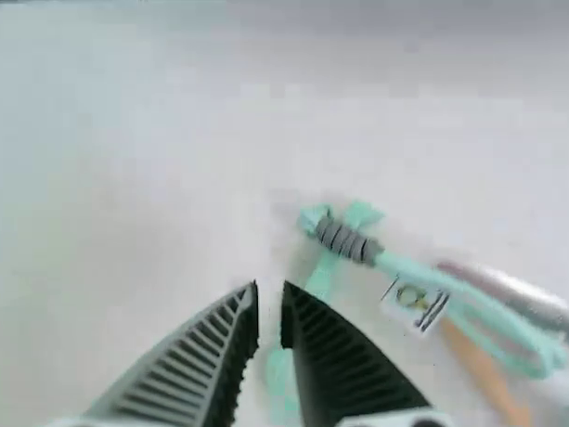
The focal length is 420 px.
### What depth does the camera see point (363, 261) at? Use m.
Point (363, 261) sits about 0.263 m away.

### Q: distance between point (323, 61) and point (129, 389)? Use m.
They're about 0.304 m apart.

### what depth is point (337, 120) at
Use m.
It's about 0.315 m away.

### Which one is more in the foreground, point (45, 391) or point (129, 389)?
That's point (129, 389).

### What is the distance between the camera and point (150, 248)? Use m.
Approximately 0.303 m.

